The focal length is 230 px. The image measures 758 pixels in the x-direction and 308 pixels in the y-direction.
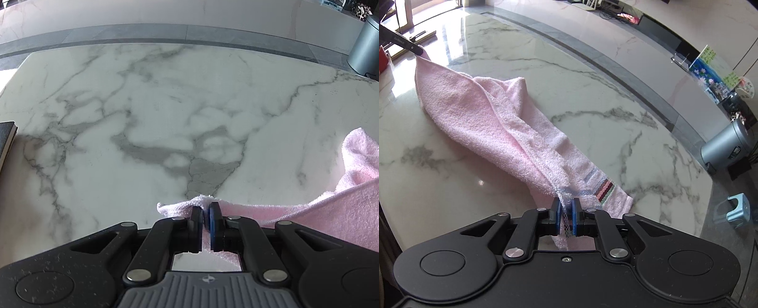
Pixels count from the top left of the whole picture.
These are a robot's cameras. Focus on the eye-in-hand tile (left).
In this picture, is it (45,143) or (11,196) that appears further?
(45,143)

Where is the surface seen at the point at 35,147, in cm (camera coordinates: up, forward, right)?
(0.8, 26.6, -21.2)

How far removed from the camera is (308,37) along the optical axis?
1201mm

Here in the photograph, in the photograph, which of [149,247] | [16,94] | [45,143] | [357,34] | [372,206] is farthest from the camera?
[357,34]

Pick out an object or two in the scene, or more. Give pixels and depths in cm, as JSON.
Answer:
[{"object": "marble table", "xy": [141, 107], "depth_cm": 30.8}]

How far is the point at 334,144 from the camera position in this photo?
0.29 m

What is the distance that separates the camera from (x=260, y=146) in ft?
0.92

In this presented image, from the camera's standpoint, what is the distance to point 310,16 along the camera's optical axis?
42.53 inches

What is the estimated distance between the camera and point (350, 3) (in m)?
1.02

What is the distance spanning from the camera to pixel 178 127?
29.1 centimetres

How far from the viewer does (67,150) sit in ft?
0.87

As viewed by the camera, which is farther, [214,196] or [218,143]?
[218,143]

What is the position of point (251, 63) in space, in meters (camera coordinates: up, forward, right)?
(0.163, 0.381, 0.110)

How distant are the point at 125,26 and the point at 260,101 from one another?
4.022 ft

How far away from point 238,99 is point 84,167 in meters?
0.23

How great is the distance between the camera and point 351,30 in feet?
3.52

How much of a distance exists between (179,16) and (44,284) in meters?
1.42

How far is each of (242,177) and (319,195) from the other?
9.8 centimetres
